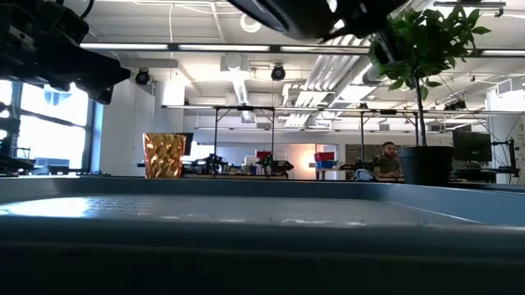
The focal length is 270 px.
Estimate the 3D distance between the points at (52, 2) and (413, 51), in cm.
48.7
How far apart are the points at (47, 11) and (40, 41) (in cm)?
6.3
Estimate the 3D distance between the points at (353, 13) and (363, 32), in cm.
6.3
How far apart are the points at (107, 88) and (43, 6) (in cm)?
13.5
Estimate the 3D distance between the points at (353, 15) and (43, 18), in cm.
43.9
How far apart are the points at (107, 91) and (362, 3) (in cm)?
42.2
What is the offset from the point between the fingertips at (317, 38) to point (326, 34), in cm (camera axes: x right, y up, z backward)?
0.9, 0.1, 0.7
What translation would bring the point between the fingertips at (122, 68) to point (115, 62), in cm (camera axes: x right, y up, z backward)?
-0.2, 0.3, 1.5
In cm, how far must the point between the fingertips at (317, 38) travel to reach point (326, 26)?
1.8
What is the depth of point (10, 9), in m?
0.282
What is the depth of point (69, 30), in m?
0.383
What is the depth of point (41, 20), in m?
0.354
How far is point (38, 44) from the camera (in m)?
0.322
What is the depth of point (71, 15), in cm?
37.6
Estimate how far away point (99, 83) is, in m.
0.381
